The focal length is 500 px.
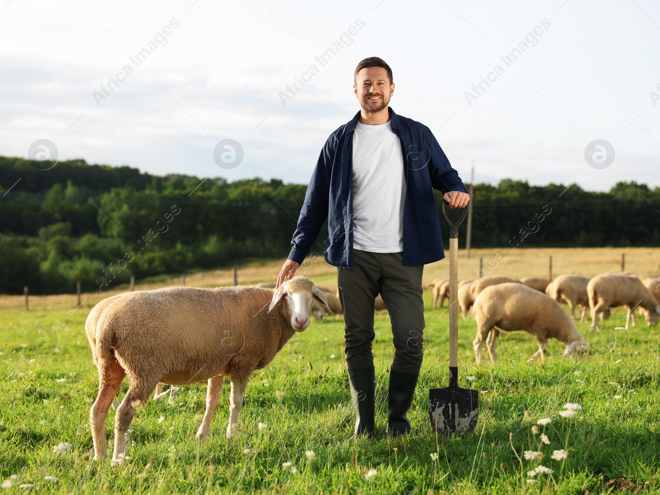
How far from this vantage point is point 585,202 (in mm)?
63658

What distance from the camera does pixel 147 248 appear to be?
2530 inches

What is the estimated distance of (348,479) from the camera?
2848 mm

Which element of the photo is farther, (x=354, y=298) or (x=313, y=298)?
(x=313, y=298)

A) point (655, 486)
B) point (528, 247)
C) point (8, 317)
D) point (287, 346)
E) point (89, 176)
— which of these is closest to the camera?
point (655, 486)

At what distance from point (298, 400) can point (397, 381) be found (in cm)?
144

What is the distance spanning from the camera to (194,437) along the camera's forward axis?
12.5 ft

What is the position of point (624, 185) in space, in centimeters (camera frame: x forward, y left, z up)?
(7188, -4157, 873)

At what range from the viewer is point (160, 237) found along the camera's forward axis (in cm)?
6801

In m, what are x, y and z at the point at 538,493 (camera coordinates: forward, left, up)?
(2.59, -1.06, -1.25)

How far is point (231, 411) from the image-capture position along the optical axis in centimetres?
402

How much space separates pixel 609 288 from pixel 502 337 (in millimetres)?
4422

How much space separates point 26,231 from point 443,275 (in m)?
65.3

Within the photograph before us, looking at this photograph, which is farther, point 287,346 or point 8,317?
point 8,317

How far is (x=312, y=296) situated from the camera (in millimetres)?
4408

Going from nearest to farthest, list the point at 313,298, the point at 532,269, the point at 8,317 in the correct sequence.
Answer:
1. the point at 313,298
2. the point at 8,317
3. the point at 532,269

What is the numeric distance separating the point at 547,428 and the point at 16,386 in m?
5.49

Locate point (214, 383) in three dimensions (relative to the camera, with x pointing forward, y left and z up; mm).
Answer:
(4351, 1003, -1179)

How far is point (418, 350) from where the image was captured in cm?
376

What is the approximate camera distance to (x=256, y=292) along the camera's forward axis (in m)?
4.58

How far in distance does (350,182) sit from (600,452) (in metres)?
2.41

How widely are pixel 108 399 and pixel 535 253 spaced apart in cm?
4665

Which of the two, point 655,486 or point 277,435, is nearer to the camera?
point 655,486
